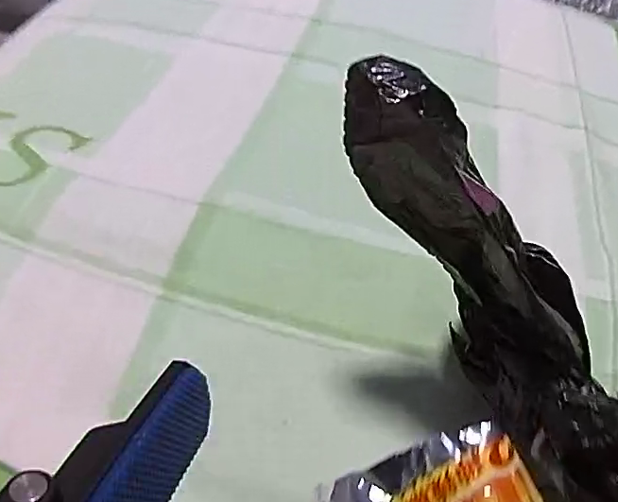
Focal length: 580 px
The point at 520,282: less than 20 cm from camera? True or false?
true

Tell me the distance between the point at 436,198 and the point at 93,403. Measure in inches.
5.2 in

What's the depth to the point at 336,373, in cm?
19.8 cm

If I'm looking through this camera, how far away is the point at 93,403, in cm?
18.3 cm

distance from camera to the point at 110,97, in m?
0.286 m

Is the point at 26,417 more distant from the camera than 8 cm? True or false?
true

